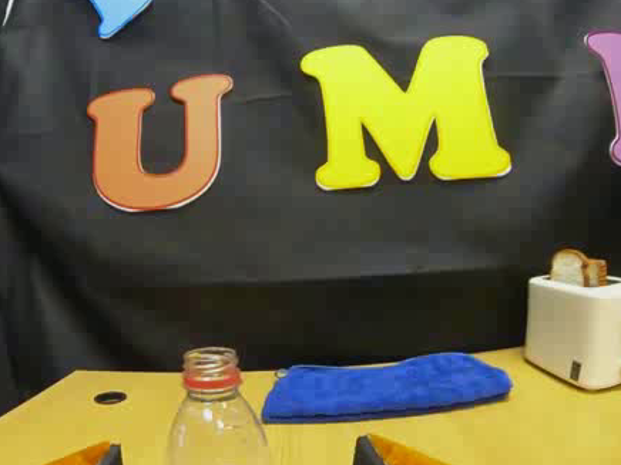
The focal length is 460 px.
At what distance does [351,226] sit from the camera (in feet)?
2.327

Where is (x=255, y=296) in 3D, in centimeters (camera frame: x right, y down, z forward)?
(-8.7, 11.7, 71.2)

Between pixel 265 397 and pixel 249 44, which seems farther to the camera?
pixel 249 44

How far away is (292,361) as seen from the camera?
2.364ft

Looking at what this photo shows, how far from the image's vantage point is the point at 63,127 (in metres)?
0.730

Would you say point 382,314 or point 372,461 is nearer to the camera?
point 372,461

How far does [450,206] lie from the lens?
0.695 metres

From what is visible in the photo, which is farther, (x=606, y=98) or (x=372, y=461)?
(x=606, y=98)

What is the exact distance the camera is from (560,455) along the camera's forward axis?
355 mm

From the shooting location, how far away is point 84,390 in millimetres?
585

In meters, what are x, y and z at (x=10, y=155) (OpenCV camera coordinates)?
(-0.554, -0.176, 0.701)

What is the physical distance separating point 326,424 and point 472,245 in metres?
0.387

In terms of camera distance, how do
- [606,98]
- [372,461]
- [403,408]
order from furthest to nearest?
[606,98], [403,408], [372,461]

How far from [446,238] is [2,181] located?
31.21 inches

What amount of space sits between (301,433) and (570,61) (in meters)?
0.800

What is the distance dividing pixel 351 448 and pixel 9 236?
707 millimetres

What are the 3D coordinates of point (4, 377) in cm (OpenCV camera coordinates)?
(-55.5, 30.2, 65.0)

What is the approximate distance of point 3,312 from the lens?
2.217 feet

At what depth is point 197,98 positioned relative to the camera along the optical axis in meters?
0.756

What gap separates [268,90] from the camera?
0.745 metres

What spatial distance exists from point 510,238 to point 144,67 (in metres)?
0.735

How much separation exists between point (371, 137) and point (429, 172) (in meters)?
0.114

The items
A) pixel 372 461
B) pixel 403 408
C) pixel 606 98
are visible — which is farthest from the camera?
pixel 606 98
